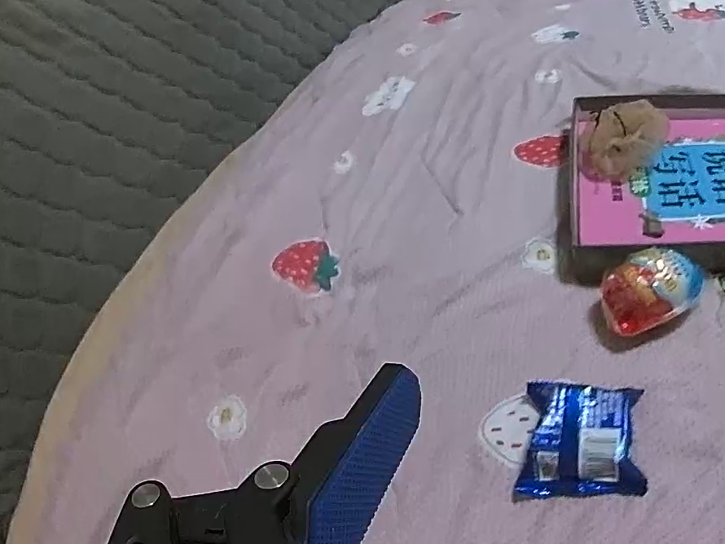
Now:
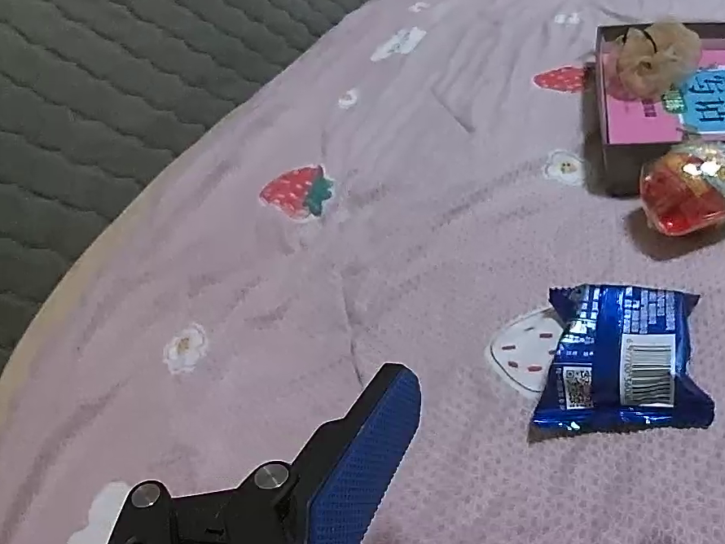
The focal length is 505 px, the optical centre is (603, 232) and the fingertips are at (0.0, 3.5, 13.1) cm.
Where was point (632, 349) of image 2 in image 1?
[587, 440]
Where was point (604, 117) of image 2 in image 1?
[575, 211]
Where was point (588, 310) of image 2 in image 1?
[556, 407]
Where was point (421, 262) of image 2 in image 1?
[421, 349]
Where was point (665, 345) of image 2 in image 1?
[613, 438]
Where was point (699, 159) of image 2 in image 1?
[650, 271]
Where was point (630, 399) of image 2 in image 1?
[586, 475]
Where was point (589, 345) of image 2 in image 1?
[556, 435]
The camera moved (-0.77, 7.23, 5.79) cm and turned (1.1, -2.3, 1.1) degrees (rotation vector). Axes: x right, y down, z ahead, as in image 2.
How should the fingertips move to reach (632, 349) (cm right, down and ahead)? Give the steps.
In image 1: (587, 440)
Lens distortion: too large to triangulate
Estimated depth ≈ 20.1 cm
Right of the camera ≈ 1.2 cm
Down from the camera ≈ 4.8 cm
From the fingertips = (right, down, depth) − fingertips = (1.2, 4.8, 20.1) − (0.0, 3.5, 13.1) = (1.2, 1.3, 7.0) cm
Between the fingers? no
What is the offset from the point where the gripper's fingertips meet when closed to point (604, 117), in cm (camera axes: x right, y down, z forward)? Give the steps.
In image 1: (575, 211)
Lens distortion: small
With the camera's turn undone = (575, 211) rotated by (-1.1, 2.3, -1.1) degrees = (595, 221)
Shift in y = 221 − 117 = 104 px
Pixels from centre = 221 − 232 = -11 px
Depth = (focal length × move down − pixels from centre × move ahead) ÷ shift = (505 × 7.23 − (-11) × 5.79) ÷ 104 = (3651.15 − (-63.69)) ÷ 104 = 3714.84 ÷ 104 = 35.7 cm
Right of the camera ≈ 0.1 cm
Down from the camera ≈ -8.3 cm
From the fingertips = (right, down, depth) − fingertips = (0.1, -8.3, 35.7) − (0.0, 3.5, 13.1) = (0.1, -11.8, 22.6) cm
Between the fingers? no
